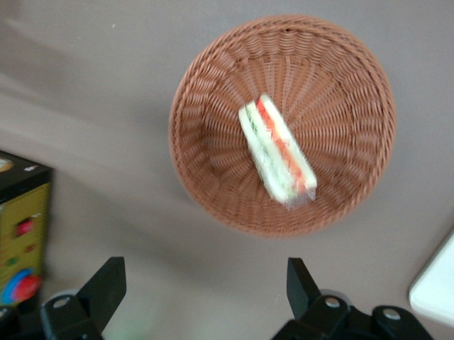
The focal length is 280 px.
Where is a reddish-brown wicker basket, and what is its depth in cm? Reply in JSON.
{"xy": [206, 191], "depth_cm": 41.2}
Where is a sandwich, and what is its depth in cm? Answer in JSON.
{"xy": [277, 159], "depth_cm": 32.4}
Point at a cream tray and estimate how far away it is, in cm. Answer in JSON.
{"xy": [436, 290], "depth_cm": 46.7}
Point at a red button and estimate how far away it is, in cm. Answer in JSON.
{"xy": [25, 227], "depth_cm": 43.6}
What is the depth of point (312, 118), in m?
0.392
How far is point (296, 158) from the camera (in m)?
0.319
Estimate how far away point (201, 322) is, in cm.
54.3
